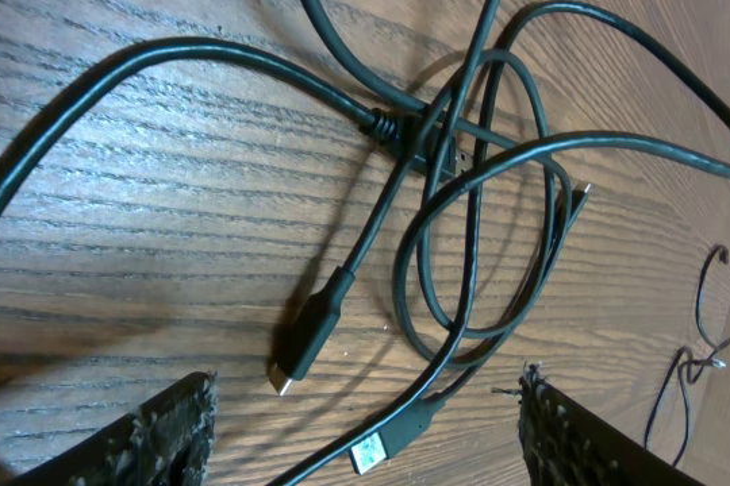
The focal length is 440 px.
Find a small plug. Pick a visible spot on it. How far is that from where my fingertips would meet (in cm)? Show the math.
Where the fingertips would meet: at (368, 399), depth ≈ 9.5 cm
Small plug: at (298, 348), depth ≈ 12.8 cm
Ahead = object depth − fingertip depth = 12.8 − 9.5 = 3.3 cm
Right of the fingertips ≈ -2.1 cm
Down from the fingertips ≈ -0.3 cm
Straight-line distance = √(ahead² + right² + down²) = √(3.3² + (-2.1)² + (-0.3)²) = 3.9 cm
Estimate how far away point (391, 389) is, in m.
0.174
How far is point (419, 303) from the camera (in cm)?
17.5
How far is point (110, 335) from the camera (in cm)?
10.0
